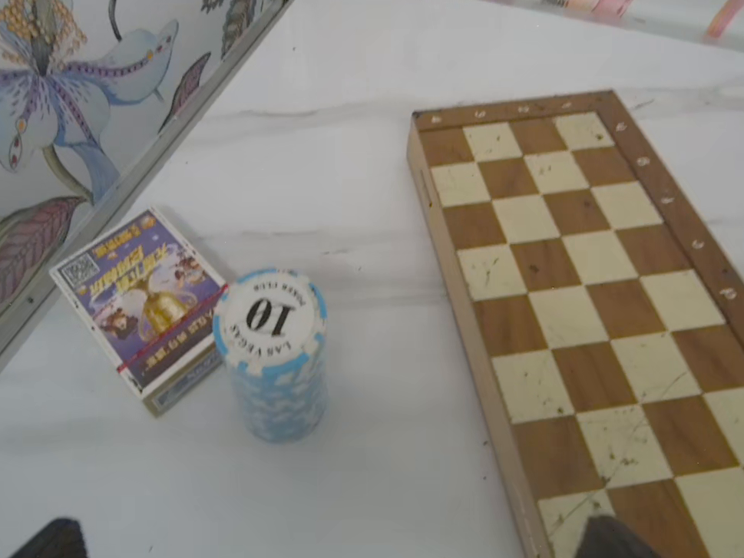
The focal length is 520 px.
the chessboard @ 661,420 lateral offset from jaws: 4.8 in to the right.
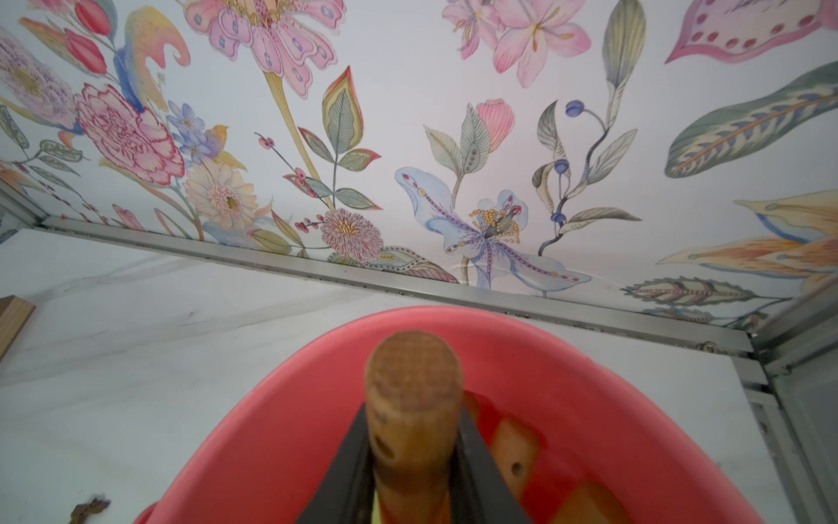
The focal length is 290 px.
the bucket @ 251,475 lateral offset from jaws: 2.8 in to the left.
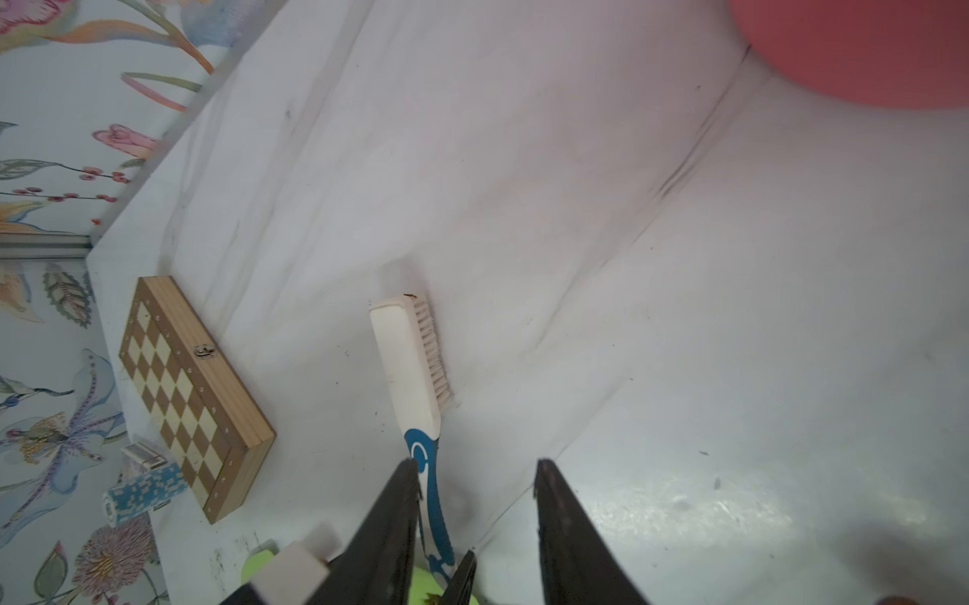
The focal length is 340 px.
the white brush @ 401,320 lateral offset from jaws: 1.9 in to the left.
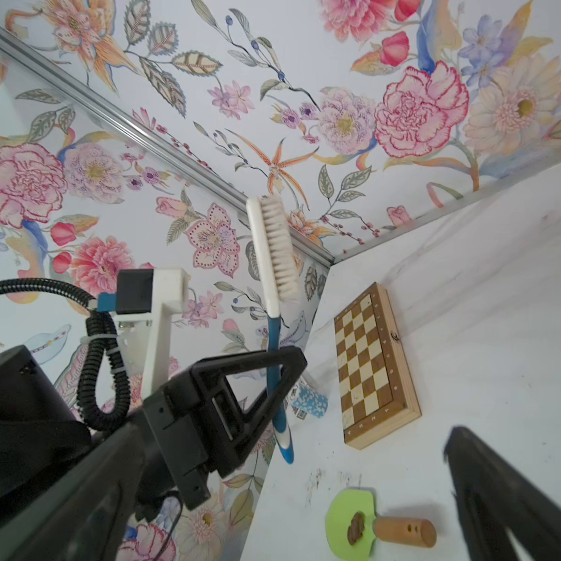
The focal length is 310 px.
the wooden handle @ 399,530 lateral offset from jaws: 4.6 in to the right.
